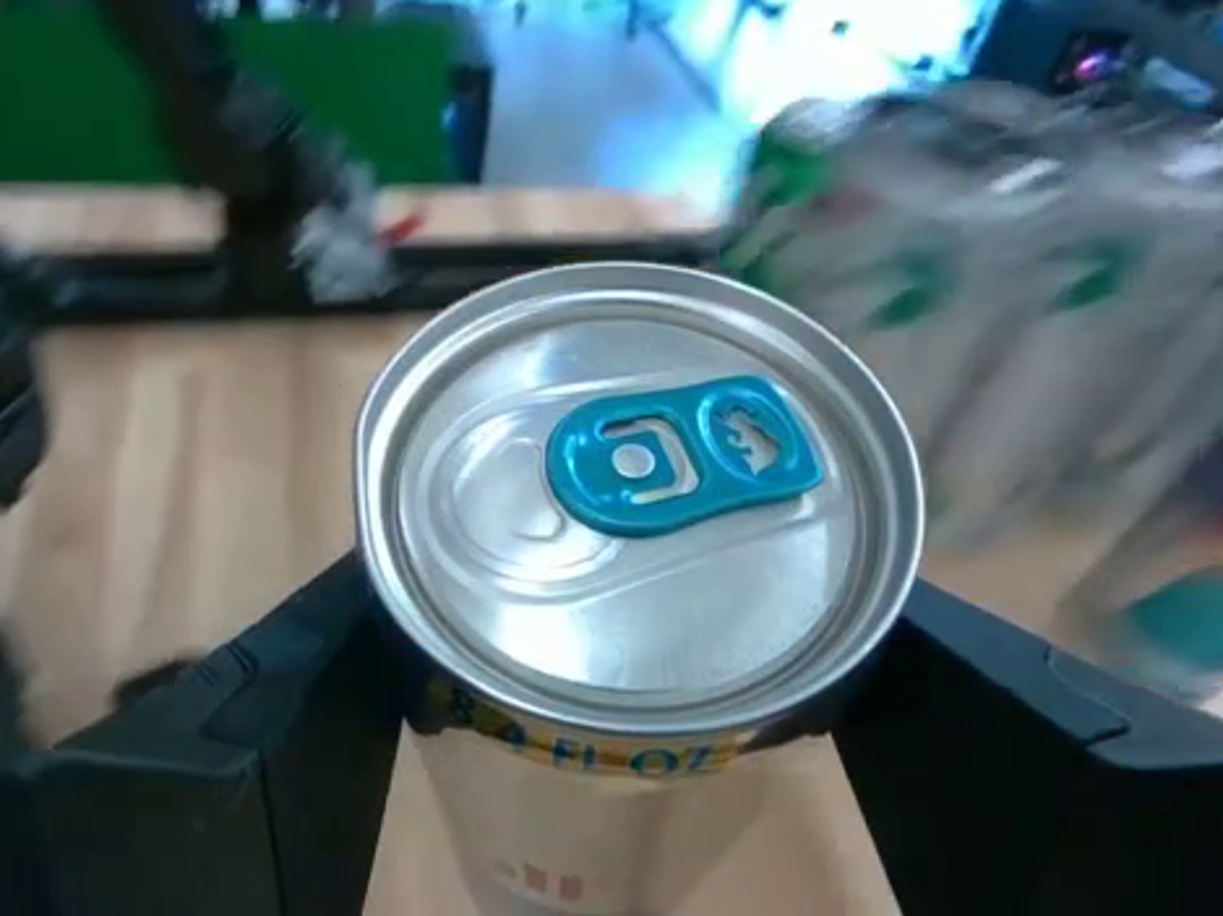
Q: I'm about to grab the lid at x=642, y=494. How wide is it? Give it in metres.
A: 0.057 m.
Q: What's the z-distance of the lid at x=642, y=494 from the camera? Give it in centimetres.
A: 8.7 cm.
